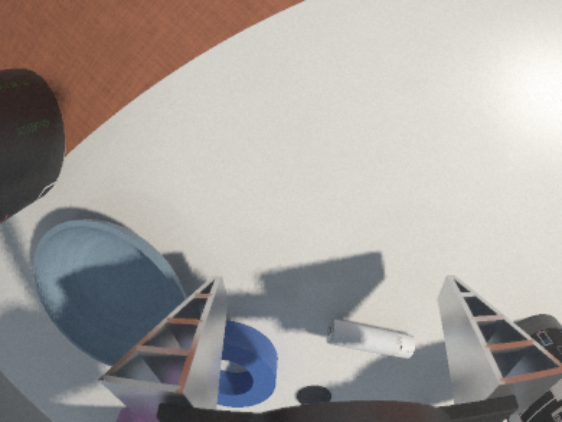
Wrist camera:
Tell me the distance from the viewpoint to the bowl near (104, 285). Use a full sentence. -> The bowl near (104, 285) appears at a camera distance of 18.0 centimeters.
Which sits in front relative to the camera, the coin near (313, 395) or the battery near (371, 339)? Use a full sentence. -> From the camera's viewpoint, the closer of the coin near (313, 395) and the battery near (371, 339) is the battery.
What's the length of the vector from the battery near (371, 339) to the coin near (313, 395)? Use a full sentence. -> The actual distance between the battery near (371, 339) and the coin near (313, 395) is close to 7.0 centimeters.
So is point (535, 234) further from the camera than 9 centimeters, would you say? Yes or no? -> yes
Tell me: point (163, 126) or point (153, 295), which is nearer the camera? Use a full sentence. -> The nearer to the camera, of point (163, 126) and point (153, 295), is point (163, 126).
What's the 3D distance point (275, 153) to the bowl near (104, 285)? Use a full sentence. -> The distance of point (275, 153) from the bowl near (104, 285) is about 12.5 centimeters.
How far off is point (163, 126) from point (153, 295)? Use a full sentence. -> The distance of point (153, 295) from point (163, 126) is about 9.2 centimeters.
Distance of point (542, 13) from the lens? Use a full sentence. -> Point (542, 13) is at a depth of 11.2 centimeters.
